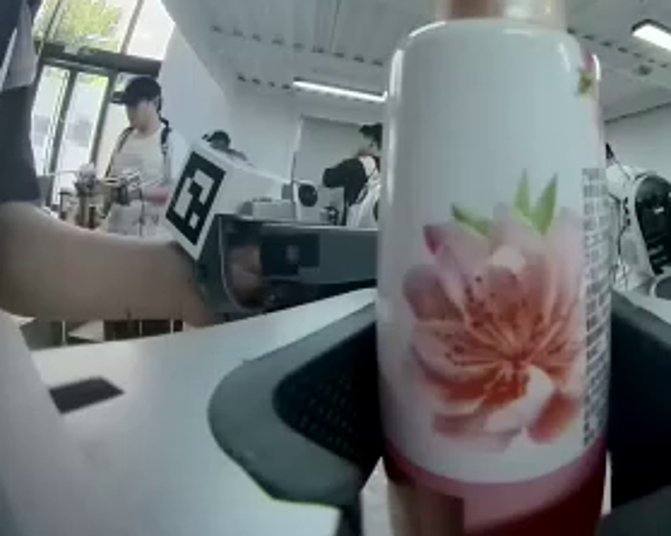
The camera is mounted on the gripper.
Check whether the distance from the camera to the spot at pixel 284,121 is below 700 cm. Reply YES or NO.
YES
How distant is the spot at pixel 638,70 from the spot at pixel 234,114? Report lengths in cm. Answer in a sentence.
The actual distance between the spot at pixel 234,114 and the spot at pixel 638,70 is close to 536 cm.
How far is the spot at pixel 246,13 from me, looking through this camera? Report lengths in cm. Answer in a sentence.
The spot at pixel 246,13 is at a depth of 328 cm.
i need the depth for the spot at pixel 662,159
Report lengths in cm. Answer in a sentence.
The spot at pixel 662,159 appears at a camera distance of 315 cm.
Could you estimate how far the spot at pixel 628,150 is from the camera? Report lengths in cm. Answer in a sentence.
The distance from the camera to the spot at pixel 628,150 is 361 cm.
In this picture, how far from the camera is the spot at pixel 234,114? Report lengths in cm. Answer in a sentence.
Along the camera's viewing axis, the spot at pixel 234,114 is 519 cm out.
